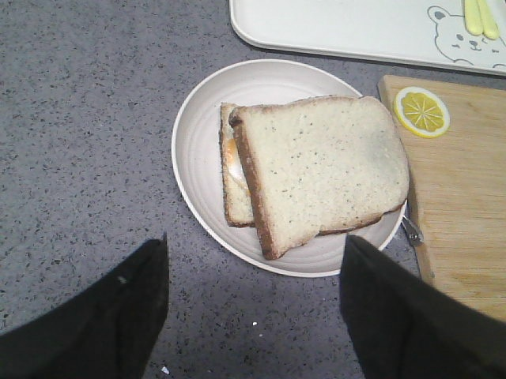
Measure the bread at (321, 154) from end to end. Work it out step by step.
True size ≈ 10.5 cm
Edges: (308, 100), (341, 231)
Size in the image = √((341 - 308)² + (231 - 100)²) = 135 px
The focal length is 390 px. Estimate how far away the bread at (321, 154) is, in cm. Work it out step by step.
Distance = focal length × true size / size in the image = 390 × 10.5 / 135 = 30.3 cm
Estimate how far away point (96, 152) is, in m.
0.306
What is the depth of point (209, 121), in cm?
33.7
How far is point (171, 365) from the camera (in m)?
0.251
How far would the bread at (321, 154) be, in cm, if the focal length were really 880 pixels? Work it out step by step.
Distance = focal length × true size / size in the image = 880 × 10.5 / 135 = 68.4 cm
